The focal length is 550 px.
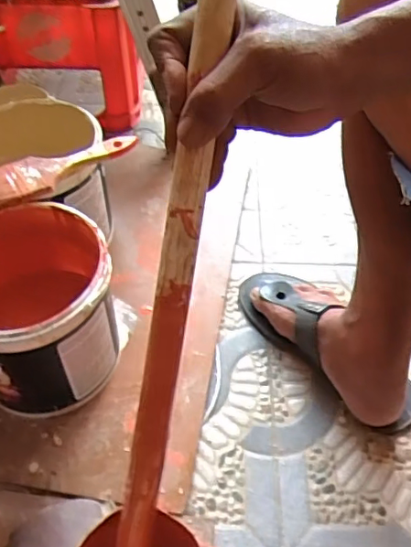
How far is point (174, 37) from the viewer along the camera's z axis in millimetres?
317

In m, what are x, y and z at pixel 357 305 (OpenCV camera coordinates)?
(0.170, 0.034, 0.620)

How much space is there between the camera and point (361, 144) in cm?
48.7

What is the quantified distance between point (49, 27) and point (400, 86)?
0.72 m

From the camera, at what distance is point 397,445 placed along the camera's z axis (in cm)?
67.8

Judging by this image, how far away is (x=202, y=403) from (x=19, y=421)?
21.6cm

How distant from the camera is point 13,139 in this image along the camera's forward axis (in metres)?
0.79

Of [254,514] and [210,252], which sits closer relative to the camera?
[254,514]

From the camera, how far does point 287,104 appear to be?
32.1cm

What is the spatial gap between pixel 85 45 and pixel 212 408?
61.6 cm

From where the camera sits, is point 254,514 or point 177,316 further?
point 254,514

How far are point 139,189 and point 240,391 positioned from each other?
397 millimetres

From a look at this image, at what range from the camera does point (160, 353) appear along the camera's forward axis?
0.34 metres

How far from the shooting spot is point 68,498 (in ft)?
2.04

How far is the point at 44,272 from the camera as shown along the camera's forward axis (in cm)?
71.3

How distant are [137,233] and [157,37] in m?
0.56

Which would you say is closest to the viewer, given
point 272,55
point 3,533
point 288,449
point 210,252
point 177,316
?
point 272,55

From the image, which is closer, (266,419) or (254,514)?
(254,514)

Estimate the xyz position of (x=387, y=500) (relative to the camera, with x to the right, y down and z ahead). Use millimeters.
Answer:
(205, 252, 641)

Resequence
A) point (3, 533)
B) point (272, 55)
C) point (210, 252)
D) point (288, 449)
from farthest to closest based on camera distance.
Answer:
1. point (210, 252)
2. point (288, 449)
3. point (3, 533)
4. point (272, 55)

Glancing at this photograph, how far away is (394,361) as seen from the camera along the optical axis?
62.6 centimetres

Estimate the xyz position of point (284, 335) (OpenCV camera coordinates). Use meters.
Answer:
(0.103, 0.078, 0.729)

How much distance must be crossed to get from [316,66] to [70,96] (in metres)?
0.97
